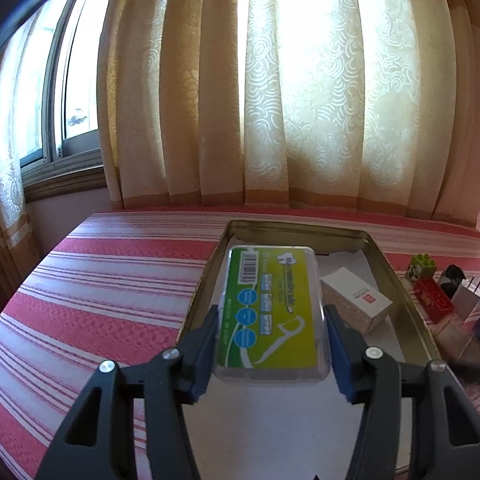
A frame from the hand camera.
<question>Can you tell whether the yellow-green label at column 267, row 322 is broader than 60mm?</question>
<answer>No</answer>
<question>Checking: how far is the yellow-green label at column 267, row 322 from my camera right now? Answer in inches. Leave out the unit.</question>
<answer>3.9</answer>
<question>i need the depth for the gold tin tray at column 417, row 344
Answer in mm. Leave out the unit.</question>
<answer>156</answer>
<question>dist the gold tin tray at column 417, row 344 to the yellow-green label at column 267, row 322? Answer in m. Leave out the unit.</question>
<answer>0.150</answer>
